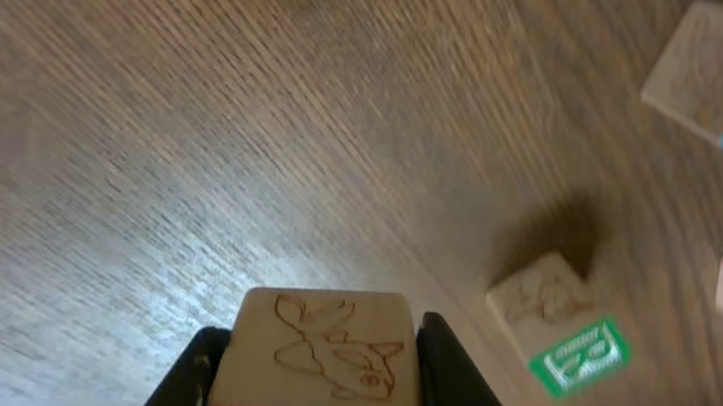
[request] Not the pixel distance, the real one: how far is the surface at (677, 313) from the surface at (104, 316)? A rough figure will do. Answer in a sentence.
[reply] The surface at (677, 313) and the surface at (104, 316) sit about 0.22 metres from each other.
[request] In this photo, does the surface at (176, 38) lie less than 0.07 metres from the point the shot was taken from? Write 1 for yes and 0 for no.
[reply] 0
[request] Distance, the surface at (592, 276) to the surface at (603, 235)? A rough figure will do. Reply in plain English.
[reply] Straight-line distance, the surface at (592, 276) to the surface at (603, 235): 0.02 metres.
[request] By how much does the camera's distance to the surface at (603, 235) exceed its distance to the surface at (541, 48)? A rough figure will do. Answer in a sentence.
[reply] Along the optical axis, the surface at (603, 235) is offset behind the surface at (541, 48) by 0.05 metres.
[request] From where the camera sits, does the surface at (104, 316) lie nearer than the surface at (592, 276)? Write 1 for yes and 0 for no.
[reply] 1
[request] Is the distance from the camera to the surface at (677, 313) greater than the distance to the surface at (447, 346)? Write 1 for yes and 0 for no.
[reply] 1
